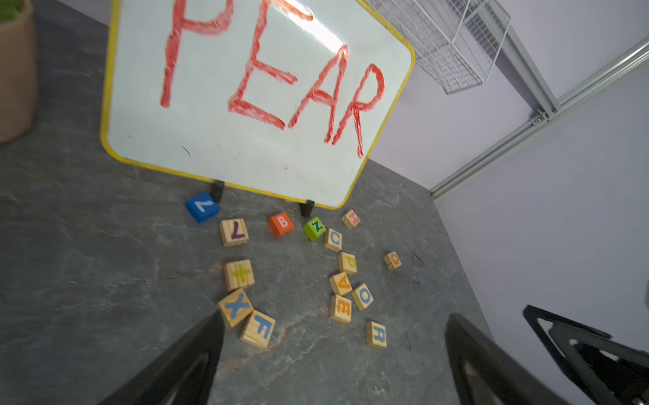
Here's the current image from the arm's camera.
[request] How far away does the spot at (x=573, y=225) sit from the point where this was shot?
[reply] About 0.582 metres.
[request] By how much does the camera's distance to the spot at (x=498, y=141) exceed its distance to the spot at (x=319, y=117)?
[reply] About 0.409 metres.
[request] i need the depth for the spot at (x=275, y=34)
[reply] About 0.269 metres.
